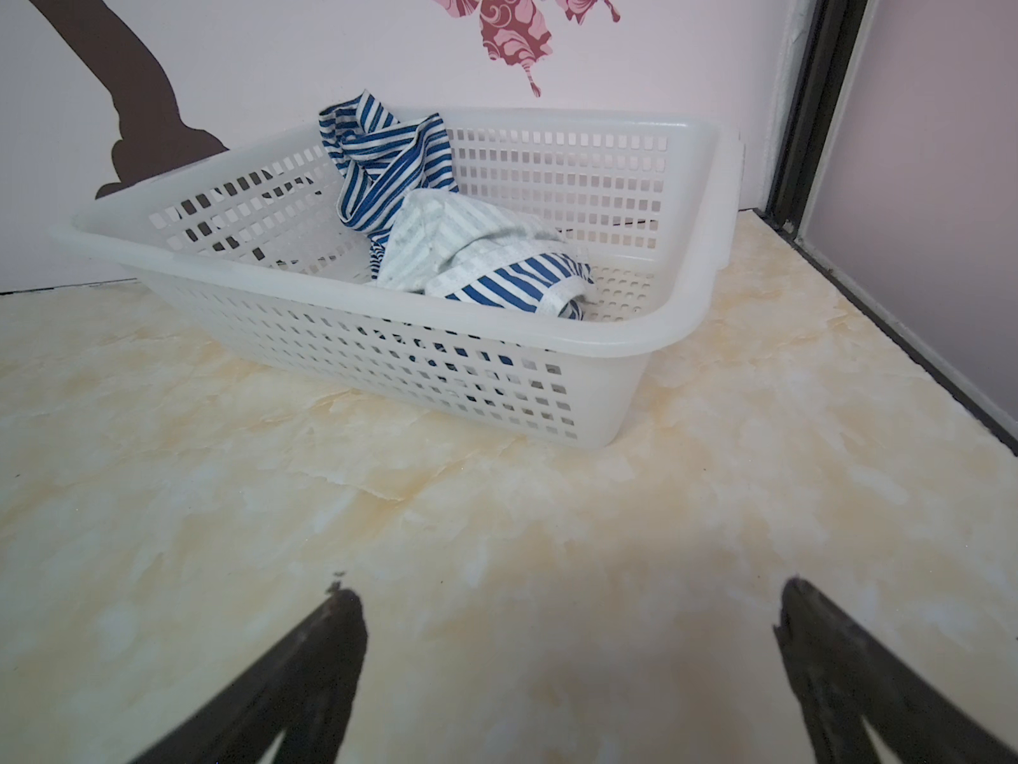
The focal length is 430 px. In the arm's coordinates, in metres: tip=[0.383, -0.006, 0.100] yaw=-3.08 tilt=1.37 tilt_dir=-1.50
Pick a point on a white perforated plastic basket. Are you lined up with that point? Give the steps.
White perforated plastic basket: pixel (230, 234)
Spot straight below the gripper: (583, 729)
Error right in the picture ≈ -0.240 m
Error up in the picture ≈ 0.252 m
Picture right, in the arm's axes = (cos(yaw), sin(yaw)) = (cos(-3.08), sin(-3.08)) = (-0.998, -0.062)
Picture up, in the arm's axes = (-sin(yaw), cos(yaw)) = (0.062, -0.998)
Move = error right * picture right + error up * picture up = -0.240 * (-0.998, -0.062) + 0.252 * (0.062, -0.998) = (0.255, -0.237) m
Target = tip + move = (0.383, -0.006) + (0.255, -0.237) = (0.638, -0.243) m
Distance to move = sqrt(0.255^2 + (-0.237)^2) = 0.348 m
Lined up (within 0.02 m)? 0.348 >= 0.02, so no
